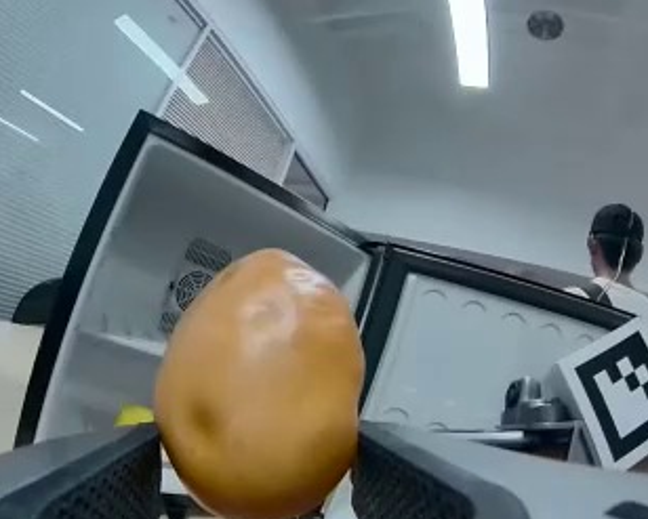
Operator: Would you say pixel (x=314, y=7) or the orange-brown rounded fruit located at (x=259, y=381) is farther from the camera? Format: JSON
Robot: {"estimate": "pixel (x=314, y=7)"}
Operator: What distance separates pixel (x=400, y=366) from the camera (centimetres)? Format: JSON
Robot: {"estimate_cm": 45}
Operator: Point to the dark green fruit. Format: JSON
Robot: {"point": null}
